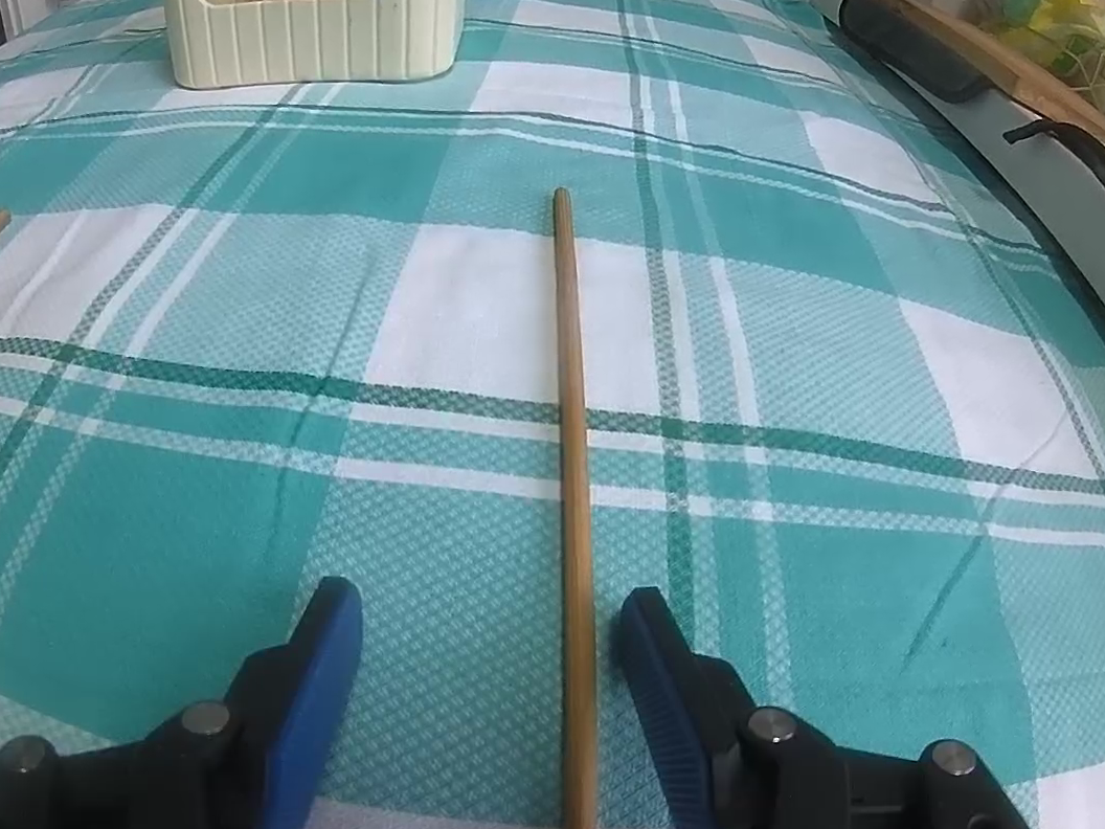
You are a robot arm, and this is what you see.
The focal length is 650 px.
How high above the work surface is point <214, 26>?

About 35 mm

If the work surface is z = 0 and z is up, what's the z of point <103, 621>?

About 0 mm

